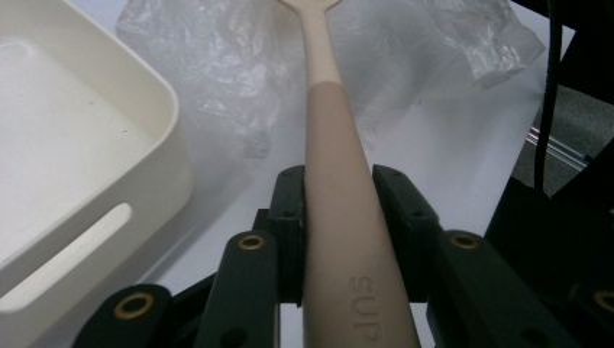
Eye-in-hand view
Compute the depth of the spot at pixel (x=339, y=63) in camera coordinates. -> approx. 0.351 metres
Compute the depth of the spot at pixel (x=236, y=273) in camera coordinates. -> approx. 0.062 metres
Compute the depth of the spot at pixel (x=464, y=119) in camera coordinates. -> approx. 0.332 metres
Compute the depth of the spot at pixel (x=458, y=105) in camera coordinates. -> approx. 0.342 metres
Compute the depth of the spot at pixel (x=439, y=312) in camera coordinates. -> approx. 0.069 metres
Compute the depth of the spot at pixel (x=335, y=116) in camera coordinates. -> approx. 0.128 metres
